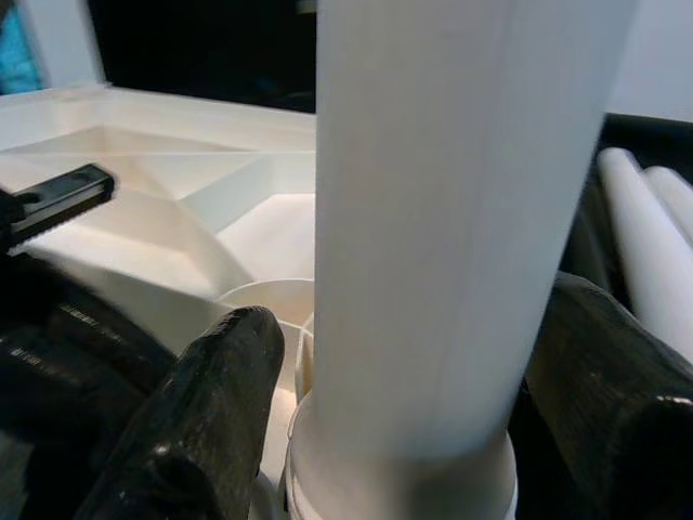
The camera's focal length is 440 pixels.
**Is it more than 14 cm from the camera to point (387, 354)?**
No

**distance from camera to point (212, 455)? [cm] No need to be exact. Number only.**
6

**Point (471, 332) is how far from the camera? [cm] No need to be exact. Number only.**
6

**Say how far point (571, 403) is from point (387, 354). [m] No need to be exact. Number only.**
0.03

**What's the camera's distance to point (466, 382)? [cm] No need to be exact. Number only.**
7

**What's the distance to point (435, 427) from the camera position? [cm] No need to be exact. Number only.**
7

